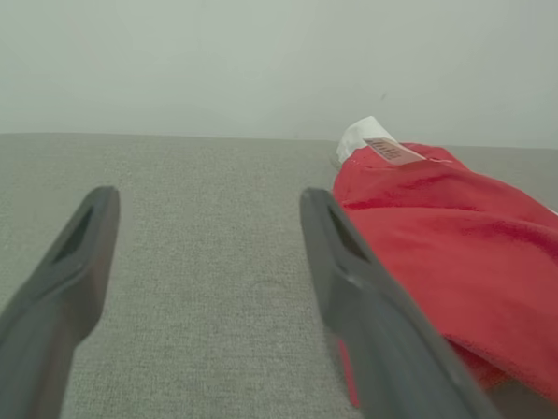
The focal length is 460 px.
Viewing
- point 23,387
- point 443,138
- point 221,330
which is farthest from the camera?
point 443,138

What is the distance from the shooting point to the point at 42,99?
1.999ft

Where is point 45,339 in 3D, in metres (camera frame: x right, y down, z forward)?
(-0.036, 0.021, 0.066)

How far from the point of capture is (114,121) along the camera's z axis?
641mm

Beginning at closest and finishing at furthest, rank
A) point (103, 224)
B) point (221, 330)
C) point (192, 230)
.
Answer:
point (103, 224) < point (221, 330) < point (192, 230)

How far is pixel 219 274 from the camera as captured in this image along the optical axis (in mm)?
296

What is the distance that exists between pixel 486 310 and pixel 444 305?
0.057 feet

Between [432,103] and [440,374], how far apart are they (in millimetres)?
686

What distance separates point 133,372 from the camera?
0.763 ft

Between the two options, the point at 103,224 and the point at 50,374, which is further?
the point at 103,224

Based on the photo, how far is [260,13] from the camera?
0.601m

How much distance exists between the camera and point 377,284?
0.282 feet

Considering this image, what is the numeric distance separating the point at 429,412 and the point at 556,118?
0.797m

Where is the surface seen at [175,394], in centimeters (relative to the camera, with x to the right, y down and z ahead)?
(-5.3, 9.4, 22.8)

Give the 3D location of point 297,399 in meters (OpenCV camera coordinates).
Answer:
(0.008, 0.096, 0.238)

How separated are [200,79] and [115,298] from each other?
17.22 inches

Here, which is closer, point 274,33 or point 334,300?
point 334,300

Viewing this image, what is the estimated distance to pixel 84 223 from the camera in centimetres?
9.1

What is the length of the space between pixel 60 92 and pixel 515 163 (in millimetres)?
578

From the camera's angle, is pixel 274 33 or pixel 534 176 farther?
pixel 274 33

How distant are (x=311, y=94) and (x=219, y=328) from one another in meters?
0.477

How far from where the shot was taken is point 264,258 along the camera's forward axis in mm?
313

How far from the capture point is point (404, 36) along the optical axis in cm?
64.7
